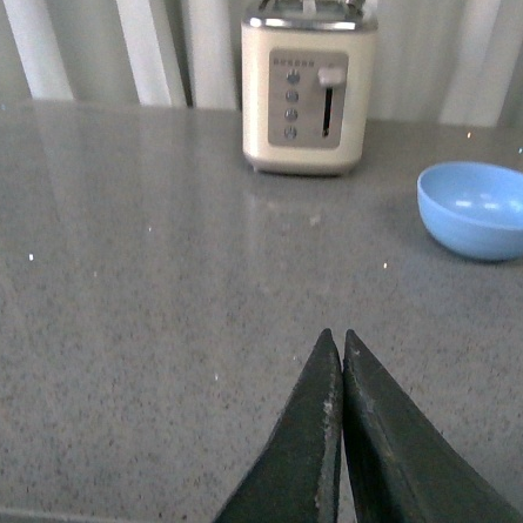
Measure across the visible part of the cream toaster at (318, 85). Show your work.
True span ≈ 14.2 cm
Edge pixels: (243, 83), (369, 87)
Apparent span = sqrt((369 - 243)^2 + (87 - 83)^2) = 126 px
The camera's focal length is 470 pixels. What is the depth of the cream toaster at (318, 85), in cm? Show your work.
Depth = focal length * true span / apparent span = 470 * 14.2 / 126 = 53.0 cm
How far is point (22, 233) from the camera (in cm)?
46.0
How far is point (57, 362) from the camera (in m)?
0.325
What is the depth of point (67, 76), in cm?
79.7
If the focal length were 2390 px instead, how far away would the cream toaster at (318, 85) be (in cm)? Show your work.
Depth = focal length * true span / apparent span = 2390 * 14.2 / 126 = 269.3 cm
